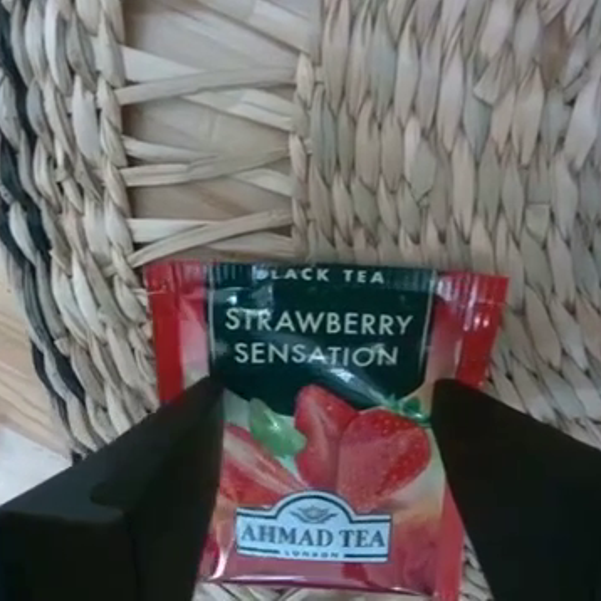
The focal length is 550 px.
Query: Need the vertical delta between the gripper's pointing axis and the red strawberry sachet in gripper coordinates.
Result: up 16 millimetres
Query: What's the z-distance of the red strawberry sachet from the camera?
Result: 95 millimetres
